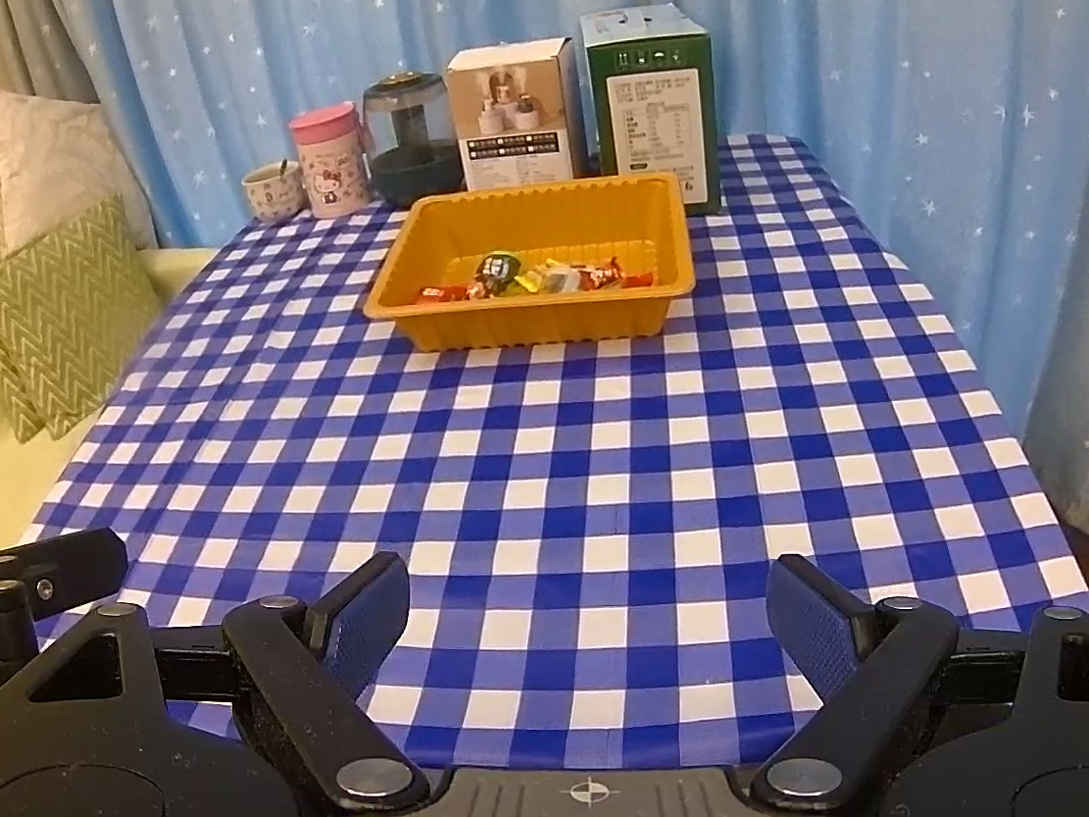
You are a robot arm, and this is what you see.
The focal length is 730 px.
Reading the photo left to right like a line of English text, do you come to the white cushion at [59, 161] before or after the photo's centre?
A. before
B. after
A. before
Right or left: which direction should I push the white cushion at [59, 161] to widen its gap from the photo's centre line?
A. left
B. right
A. left
